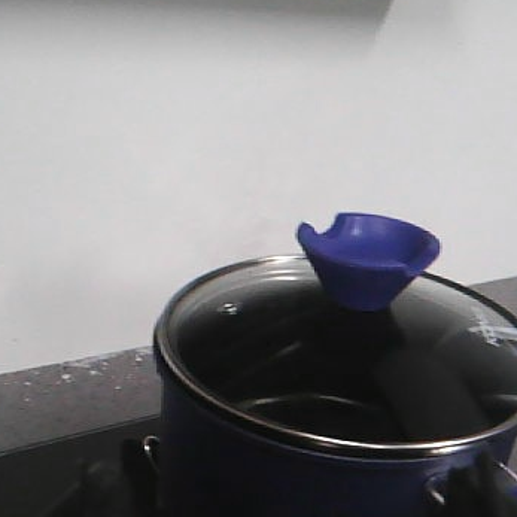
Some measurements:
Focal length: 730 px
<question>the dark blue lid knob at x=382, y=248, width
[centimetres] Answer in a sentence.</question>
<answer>A grasp on the dark blue lid knob at x=382, y=248 requires a jaw opening of about 4.9 cm.</answer>
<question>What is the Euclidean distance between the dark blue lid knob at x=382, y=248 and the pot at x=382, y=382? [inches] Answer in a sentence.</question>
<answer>A straight line from the dark blue lid knob at x=382, y=248 to the pot at x=382, y=382 would be 2.4 in long.</answer>
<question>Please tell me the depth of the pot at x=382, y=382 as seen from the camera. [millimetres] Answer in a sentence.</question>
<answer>The camera sees the pot at x=382, y=382 at a depth of 296 mm.</answer>
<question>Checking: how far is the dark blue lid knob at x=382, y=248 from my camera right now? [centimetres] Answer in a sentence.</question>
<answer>The dark blue lid knob at x=382, y=248 appears at a camera distance of 31.7 cm.</answer>
